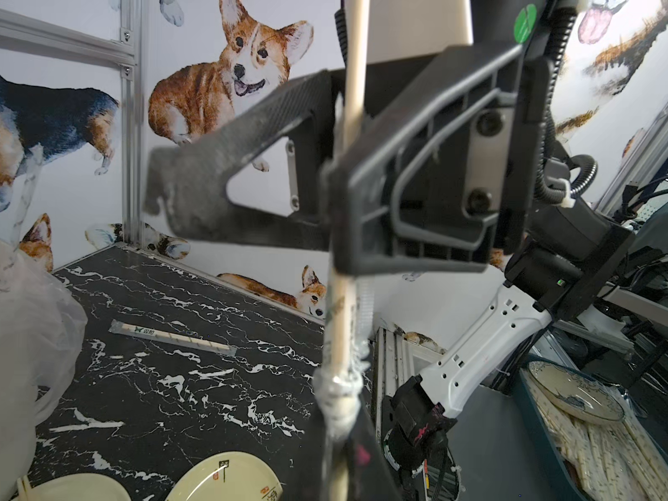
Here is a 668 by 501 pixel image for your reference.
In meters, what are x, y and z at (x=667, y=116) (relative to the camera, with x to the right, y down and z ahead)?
(0.566, -0.212, 0.458)

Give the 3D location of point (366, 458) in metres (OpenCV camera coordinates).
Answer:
(0.008, 0.046, 0.067)

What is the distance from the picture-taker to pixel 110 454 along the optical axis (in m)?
0.373

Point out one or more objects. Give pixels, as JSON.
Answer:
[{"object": "clear packaging", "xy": [338, 389]}]

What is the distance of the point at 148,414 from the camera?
0.424 metres

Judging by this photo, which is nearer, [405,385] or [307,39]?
[405,385]

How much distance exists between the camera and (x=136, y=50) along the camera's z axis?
0.601m

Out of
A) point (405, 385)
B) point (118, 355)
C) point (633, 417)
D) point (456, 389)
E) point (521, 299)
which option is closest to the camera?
point (521, 299)

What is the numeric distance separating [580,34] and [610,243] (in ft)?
1.311

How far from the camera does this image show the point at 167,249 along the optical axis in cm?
79.4

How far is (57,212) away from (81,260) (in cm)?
10.5

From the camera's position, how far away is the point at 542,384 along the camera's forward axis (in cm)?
61.2

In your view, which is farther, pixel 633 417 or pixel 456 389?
pixel 633 417

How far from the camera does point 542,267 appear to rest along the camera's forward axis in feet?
1.098

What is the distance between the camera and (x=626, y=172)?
0.503m

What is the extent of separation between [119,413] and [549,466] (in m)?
0.722

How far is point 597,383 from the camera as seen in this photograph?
67.0 cm

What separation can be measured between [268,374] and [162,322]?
0.233 metres
